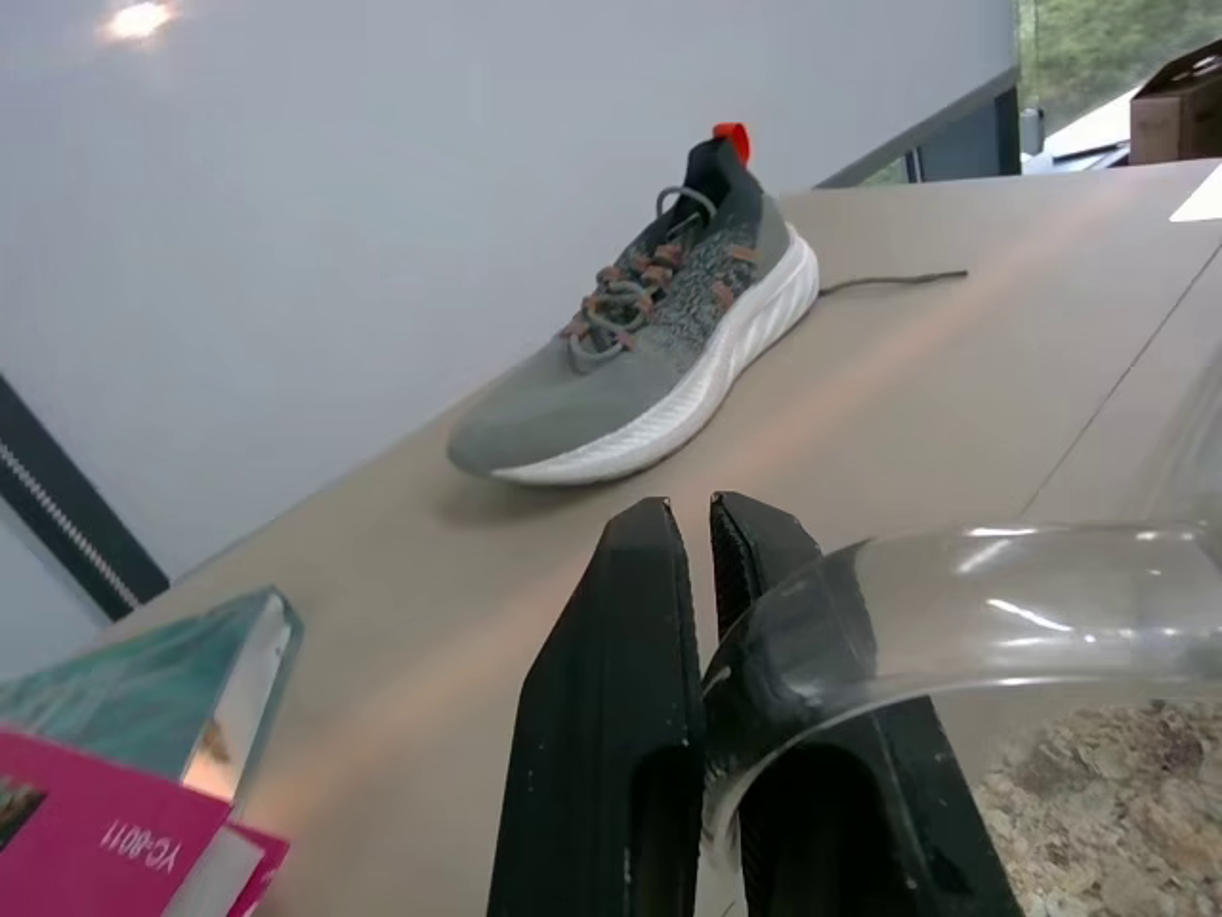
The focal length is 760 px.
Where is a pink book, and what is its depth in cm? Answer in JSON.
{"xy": [104, 839], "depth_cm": 19.4}
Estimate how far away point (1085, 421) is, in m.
0.30
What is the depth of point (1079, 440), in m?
0.29
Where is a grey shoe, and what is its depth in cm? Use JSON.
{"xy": [718, 277], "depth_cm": 40.6}
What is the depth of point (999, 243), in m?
0.47
